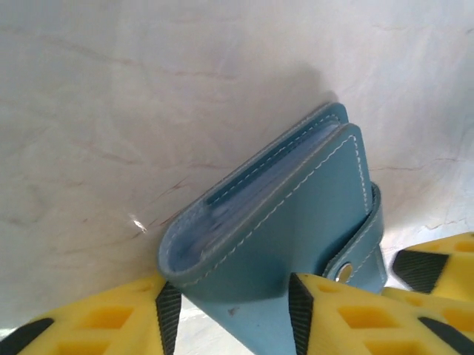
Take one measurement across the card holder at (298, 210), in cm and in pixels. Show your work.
True span: about 6.8 cm
Edges: (201, 308), (370, 183)
Apparent span = sqrt((370 - 201)^2 + (308 - 183)^2) = 210 px
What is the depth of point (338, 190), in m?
0.090
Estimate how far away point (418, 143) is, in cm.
14.3
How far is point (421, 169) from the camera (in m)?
0.155
